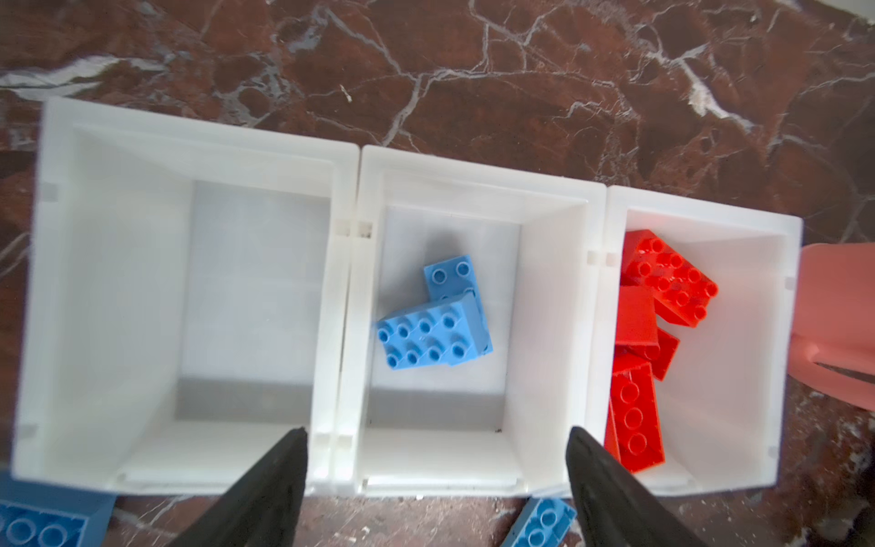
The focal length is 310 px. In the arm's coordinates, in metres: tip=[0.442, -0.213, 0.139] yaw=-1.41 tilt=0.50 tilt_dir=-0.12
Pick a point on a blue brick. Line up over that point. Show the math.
Blue brick: pixel (435, 333)
Where the gripper would land: (409, 365)
Offset right in the picture ≈ 0.015 m
Offset up in the picture ≈ 0.019 m
Picture right, in the arm's axes = (cos(yaw), sin(yaw)) = (cos(-1.41), sin(-1.41)) = (0.160, -0.987)
Picture up, in the arm's axes = (-sin(yaw), cos(yaw)) = (0.987, 0.160)
Move = offset right × picture right + offset up × picture up = 0.015 × (0.160, -0.987) + 0.019 × (0.987, 0.160) = (0.021, -0.012) m
Target = tip + move = (0.442, -0.213) + (0.021, -0.012) = (0.463, -0.225) m
Distance to move = √(0.021² + (-0.012)²) = 0.024 m
Lined up already (within 0.02 m)? 0.024 ≥ 0.02, so no
